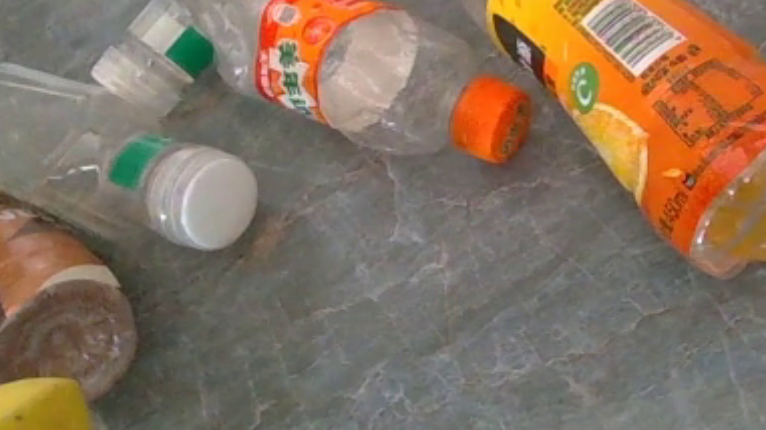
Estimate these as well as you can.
Prompt: If the crumpled red-labelled bottle @ (368, 57) is the target, is a rightward correction in the camera view the wrong move?
Response: Yes.

Prompt: Suppose something hits the brown-wrapped bottle @ (29, 298) on the side opposite the crumpled red-labelled bottle @ (368, 57). Does the brown-wrapped bottle @ (29, 298) move right or left in the image?
Response: Right.

Prompt: For the orange-labelled bottle @ (662, 77) to have a smaller x coordinate than the brown-wrapped bottle @ (29, 298), which way must the x-axis increase across the image: left or right?
Response: Left.

